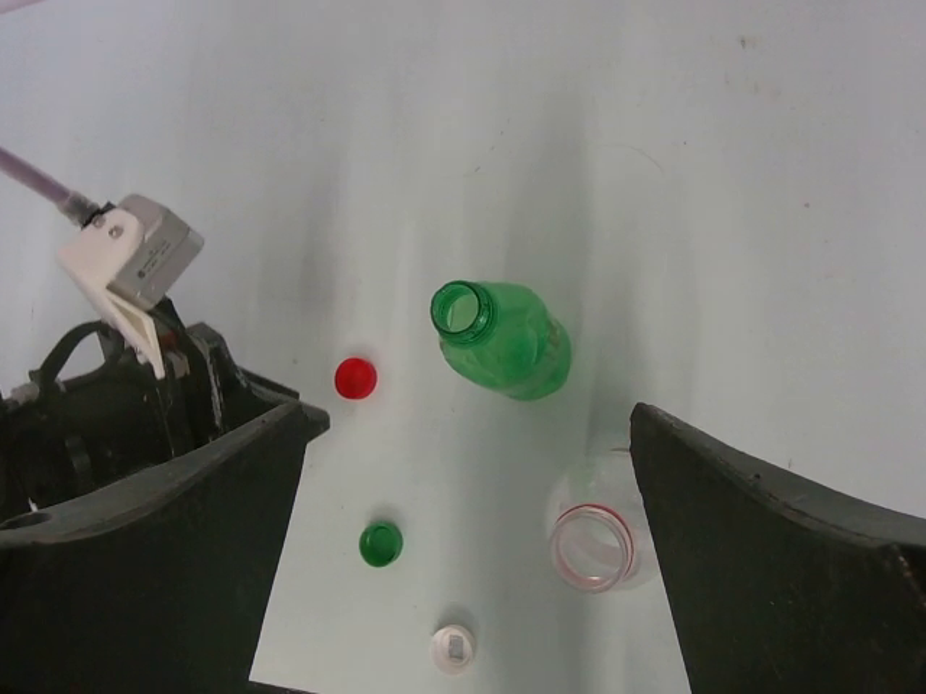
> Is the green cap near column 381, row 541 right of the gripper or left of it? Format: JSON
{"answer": "left"}
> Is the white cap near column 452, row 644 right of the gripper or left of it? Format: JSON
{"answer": "left"}
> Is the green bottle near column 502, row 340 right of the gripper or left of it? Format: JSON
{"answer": "right"}
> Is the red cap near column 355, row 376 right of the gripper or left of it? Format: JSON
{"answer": "left"}
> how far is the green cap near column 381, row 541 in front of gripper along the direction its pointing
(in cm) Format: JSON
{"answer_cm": 7.1}
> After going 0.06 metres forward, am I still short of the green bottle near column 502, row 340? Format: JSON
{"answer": true}
